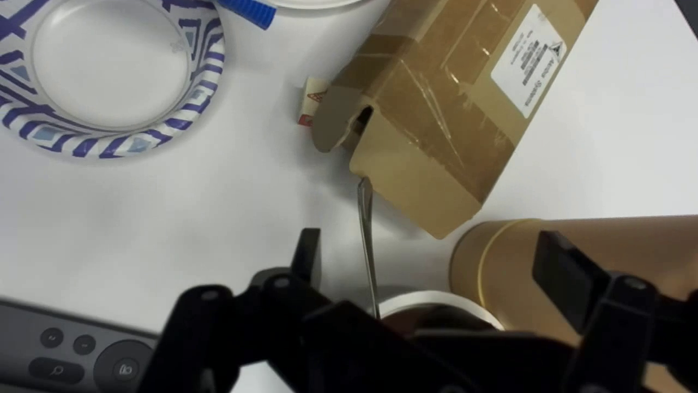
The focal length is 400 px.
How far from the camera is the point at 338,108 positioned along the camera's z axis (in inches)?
10.12

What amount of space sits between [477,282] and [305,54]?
0.726 ft

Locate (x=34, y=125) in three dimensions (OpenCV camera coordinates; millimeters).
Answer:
(-190, -44, 239)

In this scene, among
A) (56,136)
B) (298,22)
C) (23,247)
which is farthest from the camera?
(298,22)

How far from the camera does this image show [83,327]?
10.37 inches

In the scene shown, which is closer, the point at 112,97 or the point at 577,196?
the point at 112,97

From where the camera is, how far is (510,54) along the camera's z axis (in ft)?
0.985

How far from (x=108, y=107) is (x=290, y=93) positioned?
12.9cm

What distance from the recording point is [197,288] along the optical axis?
10.8 centimetres

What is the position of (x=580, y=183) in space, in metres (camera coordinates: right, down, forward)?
(0.217, -0.014, 0.381)

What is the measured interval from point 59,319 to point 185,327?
0.230 meters

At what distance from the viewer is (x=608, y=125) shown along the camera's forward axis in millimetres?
394

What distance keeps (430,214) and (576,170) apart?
0.188m

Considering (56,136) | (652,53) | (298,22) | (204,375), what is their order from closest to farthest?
(204,375)
(56,136)
(298,22)
(652,53)

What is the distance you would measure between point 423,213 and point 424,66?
0.100 meters

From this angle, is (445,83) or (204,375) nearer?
(204,375)

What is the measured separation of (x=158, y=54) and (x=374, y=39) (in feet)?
0.515

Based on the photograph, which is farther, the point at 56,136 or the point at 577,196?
the point at 577,196

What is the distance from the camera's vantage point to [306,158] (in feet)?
1.037

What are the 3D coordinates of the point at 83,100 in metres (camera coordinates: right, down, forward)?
(-0.186, -0.067, 0.277)

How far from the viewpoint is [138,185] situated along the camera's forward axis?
0.284 metres

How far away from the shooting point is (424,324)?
0.278 meters

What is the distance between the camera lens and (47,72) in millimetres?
272
